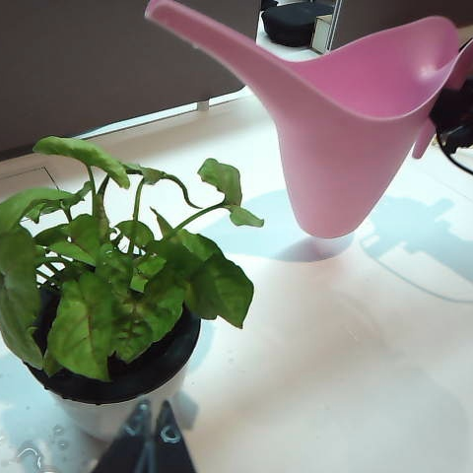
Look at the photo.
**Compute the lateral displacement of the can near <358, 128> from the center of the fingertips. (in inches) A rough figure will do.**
Right by 5 in

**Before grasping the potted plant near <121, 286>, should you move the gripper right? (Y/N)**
N

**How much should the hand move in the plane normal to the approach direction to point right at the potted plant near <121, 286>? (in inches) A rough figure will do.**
Left by 1 in, down by 3 in

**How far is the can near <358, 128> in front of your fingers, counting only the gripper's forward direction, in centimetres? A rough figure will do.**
30 cm

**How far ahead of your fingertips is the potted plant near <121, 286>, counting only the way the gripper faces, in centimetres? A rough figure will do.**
15 cm

